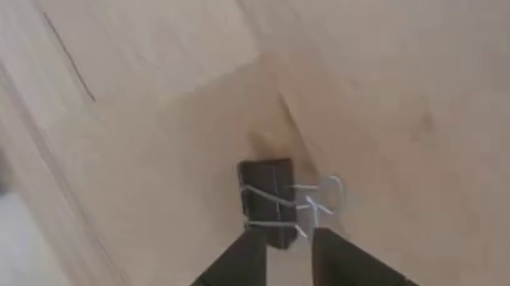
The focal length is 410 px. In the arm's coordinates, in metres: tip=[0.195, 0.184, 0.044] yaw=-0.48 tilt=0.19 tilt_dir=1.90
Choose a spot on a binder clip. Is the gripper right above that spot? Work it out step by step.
Binder clip: at (269, 204)
Going straight down, the gripper lands at: (302, 197)
Gap right in the image: about -0.013 m
Gap up in the image: about -0.001 m
Image right, in the arm's axes = (cos(yaw), sin(yaw)) = (cos(-0.48), sin(-0.48)) = (0.887, -0.462)
Image up, in the arm's axes = (-sin(yaw), cos(yaw)) = (0.462, 0.887)
Move = gap right * image right + gap up * image up = -0.013 * (0.887, -0.462) + (-0.001) * (0.462, 0.887) = (-0.012, 0.005) m
Target = tip + move = (0.195, 0.184) + (-0.012, 0.005) = (0.183, 0.189) m
Length of the move = sqrt((-0.012)^2 + 0.005^2) = 0.013 m
Lined up (within 0.02 m)? 0.013 < 0.02, so yes
